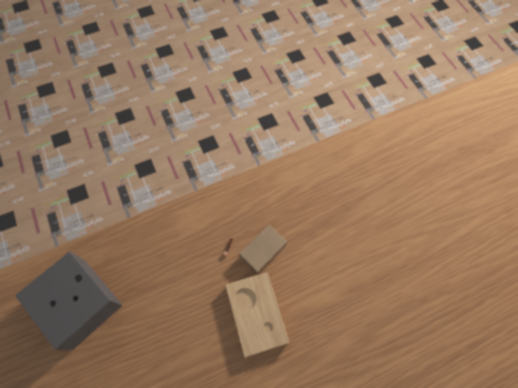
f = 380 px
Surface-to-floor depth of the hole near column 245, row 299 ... 0.5 cm
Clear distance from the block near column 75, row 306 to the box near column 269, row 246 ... 17.2 cm
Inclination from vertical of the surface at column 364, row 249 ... 90°
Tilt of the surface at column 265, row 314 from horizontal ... 0°
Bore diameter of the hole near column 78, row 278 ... 1.0 cm
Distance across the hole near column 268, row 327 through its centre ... 1.3 cm
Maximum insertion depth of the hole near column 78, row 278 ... 0.6 cm
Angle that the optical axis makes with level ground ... 67°
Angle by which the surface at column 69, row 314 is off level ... 0°
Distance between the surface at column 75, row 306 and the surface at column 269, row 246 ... 25.9 cm
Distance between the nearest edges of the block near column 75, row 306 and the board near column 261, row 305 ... 14.2 cm
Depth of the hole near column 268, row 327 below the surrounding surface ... 0.3 cm
